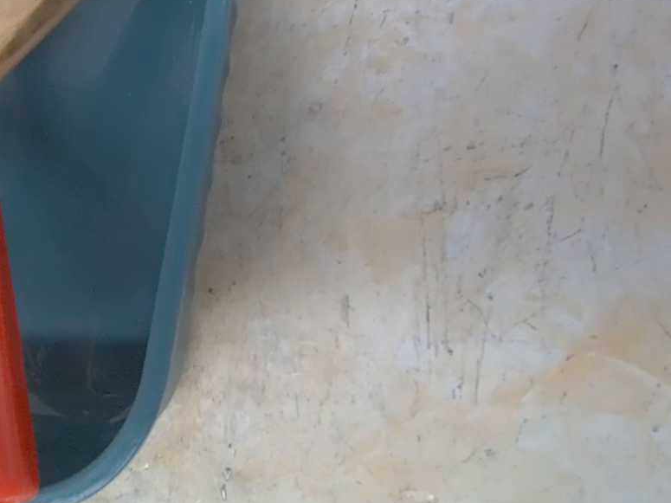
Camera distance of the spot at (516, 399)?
235 mm
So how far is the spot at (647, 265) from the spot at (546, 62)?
74 mm
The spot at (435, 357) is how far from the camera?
237 mm
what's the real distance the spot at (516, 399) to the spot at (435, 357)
28 mm
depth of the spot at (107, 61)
256 mm
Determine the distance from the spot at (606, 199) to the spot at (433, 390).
86 mm
